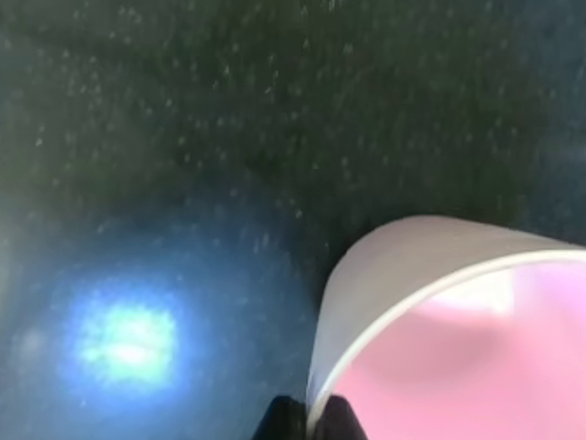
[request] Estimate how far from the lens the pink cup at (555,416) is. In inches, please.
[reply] ~4.7 inches
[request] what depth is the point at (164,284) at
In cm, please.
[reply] ~15.0 centimeters
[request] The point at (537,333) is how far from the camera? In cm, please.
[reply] ~13.1 centimeters
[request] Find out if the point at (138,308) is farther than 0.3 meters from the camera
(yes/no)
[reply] no
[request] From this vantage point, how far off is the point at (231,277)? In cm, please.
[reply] ~15.4 centimeters
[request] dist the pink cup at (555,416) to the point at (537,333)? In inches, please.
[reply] ~0.8 inches
